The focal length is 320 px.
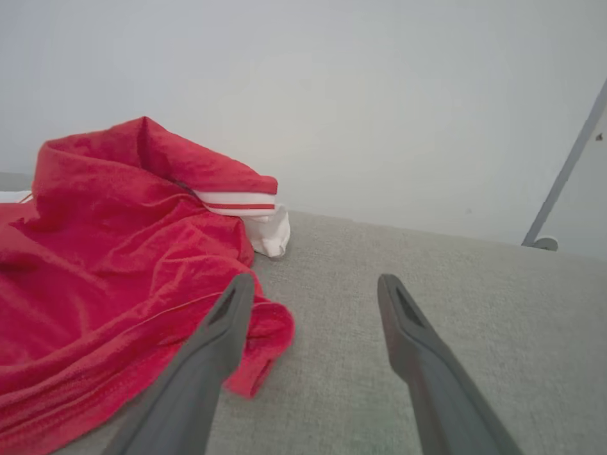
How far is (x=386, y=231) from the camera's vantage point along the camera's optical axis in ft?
1.074

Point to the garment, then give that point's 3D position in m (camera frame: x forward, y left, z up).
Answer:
[62,279], at (0.197, 0.149, -0.032)

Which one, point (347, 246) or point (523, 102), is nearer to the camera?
point (347, 246)

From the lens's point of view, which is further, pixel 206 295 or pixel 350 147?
pixel 350 147

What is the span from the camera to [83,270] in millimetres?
202

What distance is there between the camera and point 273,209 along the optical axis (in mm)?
238

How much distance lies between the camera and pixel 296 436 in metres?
0.154

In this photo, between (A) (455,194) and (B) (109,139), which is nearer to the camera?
(B) (109,139)

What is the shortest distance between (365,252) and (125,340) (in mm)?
199

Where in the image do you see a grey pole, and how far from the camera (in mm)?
(586,124), 430 mm

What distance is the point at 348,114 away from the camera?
0.447 m

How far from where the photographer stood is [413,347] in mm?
76

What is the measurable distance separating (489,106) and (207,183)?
38.9cm

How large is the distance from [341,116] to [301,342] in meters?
0.346

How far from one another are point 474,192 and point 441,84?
16.7 centimetres

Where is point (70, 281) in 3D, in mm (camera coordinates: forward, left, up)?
(196, 143, -33)

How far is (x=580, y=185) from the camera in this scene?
19.34 inches

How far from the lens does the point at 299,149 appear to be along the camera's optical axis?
0.485 m

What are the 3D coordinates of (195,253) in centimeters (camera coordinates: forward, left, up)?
(19.4, 6.5, -1.6)
